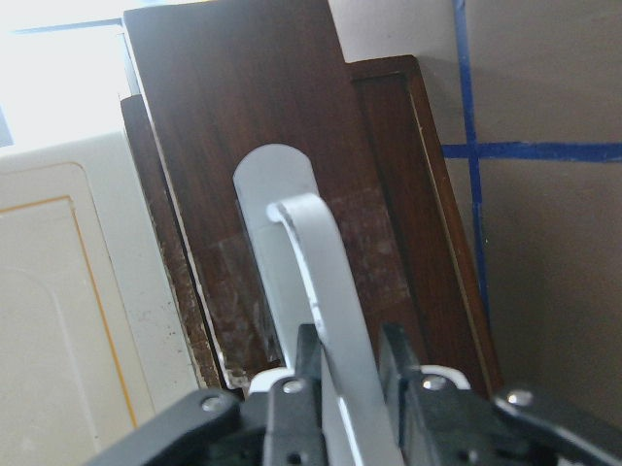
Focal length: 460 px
Need depth of the spot at [77, 240] from the camera. Report lengths in centimeters. A rough figure will do. Leave out the unit. Answer: 26
What distance separates the spot at [527, 111] from the handle @ [321, 281]? Report lengths in centimeters. A rough figure will do. Leave out the unit. Answer: 18
